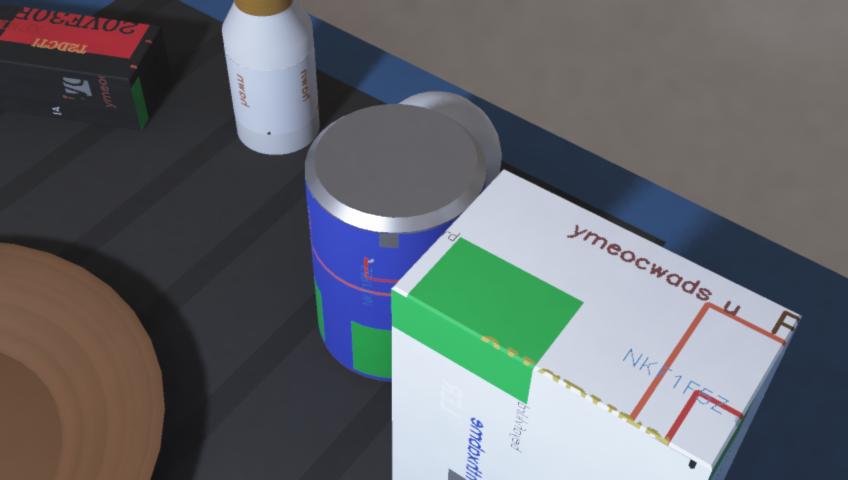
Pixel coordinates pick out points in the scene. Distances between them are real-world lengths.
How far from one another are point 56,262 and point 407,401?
226mm

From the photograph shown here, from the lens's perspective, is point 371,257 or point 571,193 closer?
point 371,257

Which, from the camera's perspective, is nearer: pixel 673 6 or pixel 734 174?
pixel 734 174

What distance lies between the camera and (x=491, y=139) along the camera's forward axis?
0.515 metres

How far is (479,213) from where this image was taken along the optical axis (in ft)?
1.083

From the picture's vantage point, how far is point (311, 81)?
560 millimetres

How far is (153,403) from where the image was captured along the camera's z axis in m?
0.444

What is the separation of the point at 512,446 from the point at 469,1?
6.182 ft

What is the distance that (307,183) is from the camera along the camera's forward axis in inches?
16.42

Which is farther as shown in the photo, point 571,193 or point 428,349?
point 571,193

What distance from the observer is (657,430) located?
27.9cm

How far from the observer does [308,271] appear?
20.65 inches

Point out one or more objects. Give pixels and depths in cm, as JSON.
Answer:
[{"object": "can", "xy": [381, 217], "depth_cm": 40.0}]

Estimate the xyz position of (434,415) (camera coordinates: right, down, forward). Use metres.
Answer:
(0.003, 0.058, 0.344)

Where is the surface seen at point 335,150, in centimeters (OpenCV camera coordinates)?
(-3.6, -3.6, 42.4)

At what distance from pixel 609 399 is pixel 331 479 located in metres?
0.196

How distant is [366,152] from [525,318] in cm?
14.4

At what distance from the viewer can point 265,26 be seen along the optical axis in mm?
523
